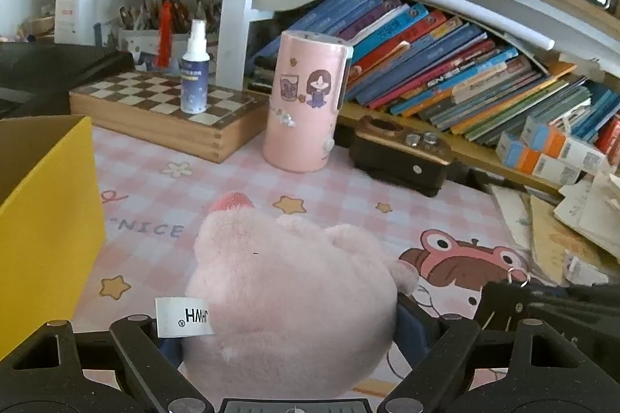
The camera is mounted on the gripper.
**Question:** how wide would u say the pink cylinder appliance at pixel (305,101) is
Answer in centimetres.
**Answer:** ~8.1 cm.

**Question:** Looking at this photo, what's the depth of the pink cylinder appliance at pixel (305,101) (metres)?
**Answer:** ~0.398 m.

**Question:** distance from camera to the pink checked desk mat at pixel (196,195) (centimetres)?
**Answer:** ~37.8 cm.

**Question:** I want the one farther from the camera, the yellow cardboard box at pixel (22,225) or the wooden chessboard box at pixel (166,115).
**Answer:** The wooden chessboard box.

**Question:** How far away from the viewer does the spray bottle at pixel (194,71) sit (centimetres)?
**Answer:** ~40.5 cm.

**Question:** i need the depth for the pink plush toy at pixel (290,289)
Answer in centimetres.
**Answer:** ~10.6 cm.

